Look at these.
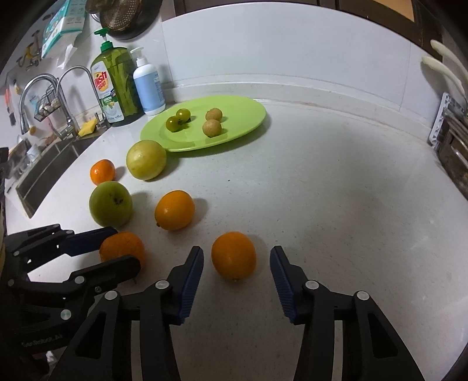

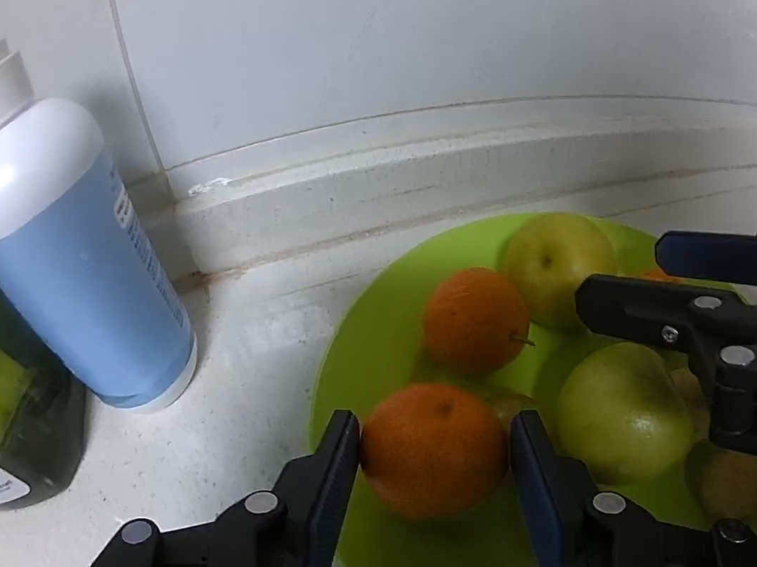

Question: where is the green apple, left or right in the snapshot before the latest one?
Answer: Left.

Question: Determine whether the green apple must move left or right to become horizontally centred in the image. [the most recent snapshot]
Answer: Left.

